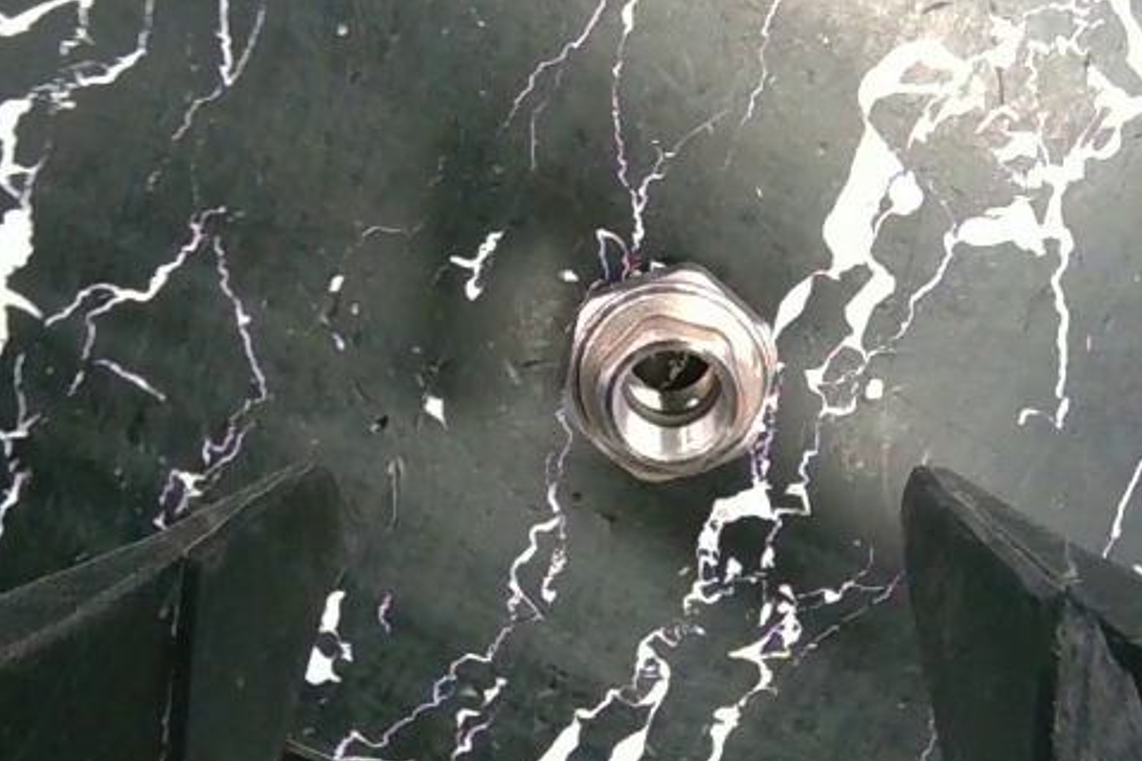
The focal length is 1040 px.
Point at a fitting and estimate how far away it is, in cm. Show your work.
Position in the image: (671, 351)
Edge pixels: (672, 265), (672, 478)
Span in pixels = 478 - 265 = 213 px
Actual span ~ 4.0 cm
Distance = focal length * actual span / span in pixels = 1040 * 4.0 / 213 = 19.5 cm
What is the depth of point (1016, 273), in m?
0.223
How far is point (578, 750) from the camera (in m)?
0.256
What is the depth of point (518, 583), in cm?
24.3
